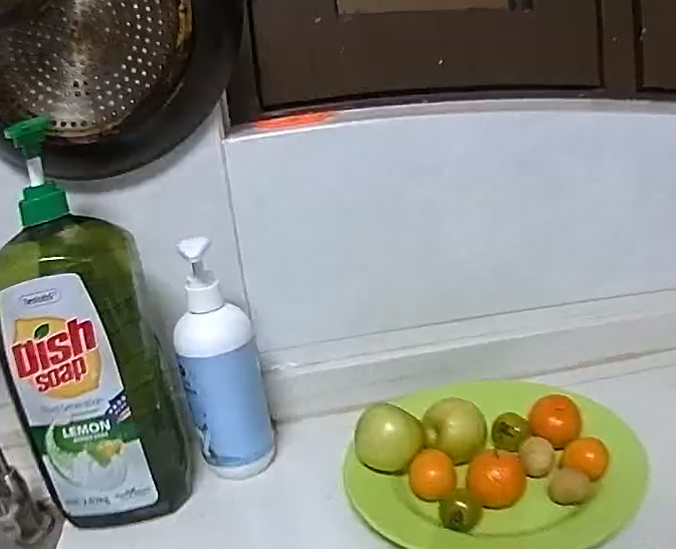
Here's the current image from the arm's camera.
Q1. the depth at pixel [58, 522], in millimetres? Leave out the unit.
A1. 451

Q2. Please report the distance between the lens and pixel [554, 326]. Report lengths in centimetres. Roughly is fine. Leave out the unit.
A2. 56

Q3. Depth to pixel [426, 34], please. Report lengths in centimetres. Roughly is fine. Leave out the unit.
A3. 54

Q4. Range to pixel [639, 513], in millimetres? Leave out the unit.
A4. 362

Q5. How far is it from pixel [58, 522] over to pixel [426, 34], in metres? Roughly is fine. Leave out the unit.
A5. 0.54

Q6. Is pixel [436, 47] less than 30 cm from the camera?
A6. No.

